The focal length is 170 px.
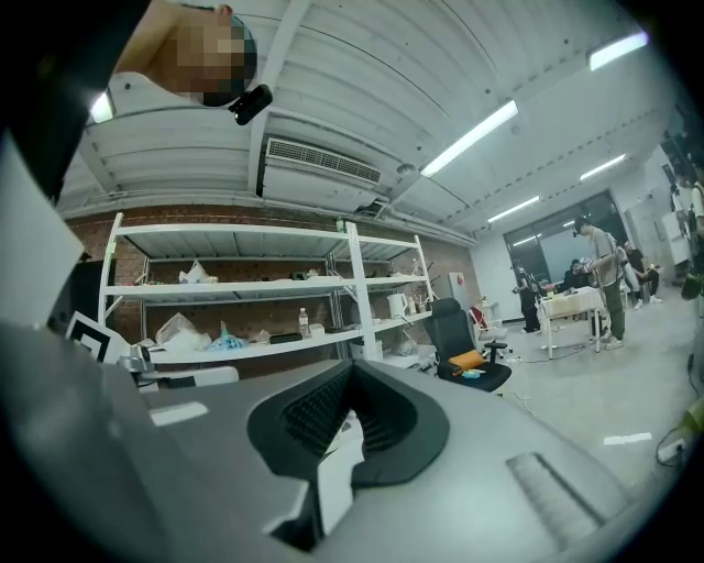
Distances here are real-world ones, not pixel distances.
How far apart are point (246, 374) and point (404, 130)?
9.469 ft

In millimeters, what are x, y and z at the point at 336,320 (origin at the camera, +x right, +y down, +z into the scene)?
(-195, 458, 1803)

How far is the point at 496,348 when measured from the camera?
1.140m

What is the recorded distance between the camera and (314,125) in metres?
1.228

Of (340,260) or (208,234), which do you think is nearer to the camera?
(208,234)

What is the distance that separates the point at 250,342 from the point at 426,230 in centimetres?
312.9

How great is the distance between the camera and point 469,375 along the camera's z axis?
1082 mm

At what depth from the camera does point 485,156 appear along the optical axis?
5.229ft

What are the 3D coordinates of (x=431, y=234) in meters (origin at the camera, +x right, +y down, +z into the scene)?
(1.594, -0.908, 3.165)

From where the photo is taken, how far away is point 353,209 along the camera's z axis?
219.4cm

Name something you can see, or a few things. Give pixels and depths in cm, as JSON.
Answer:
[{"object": "office chair", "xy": [450, 324], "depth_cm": 148.6}]

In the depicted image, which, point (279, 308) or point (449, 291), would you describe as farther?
point (449, 291)

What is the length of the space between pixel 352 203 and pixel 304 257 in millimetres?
955

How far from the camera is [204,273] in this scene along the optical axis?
104.9 cm

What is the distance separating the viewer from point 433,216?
10.519ft

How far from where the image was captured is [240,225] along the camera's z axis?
1.016m

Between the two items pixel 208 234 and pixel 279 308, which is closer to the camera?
pixel 208 234

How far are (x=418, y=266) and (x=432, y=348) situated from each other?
0.968 metres
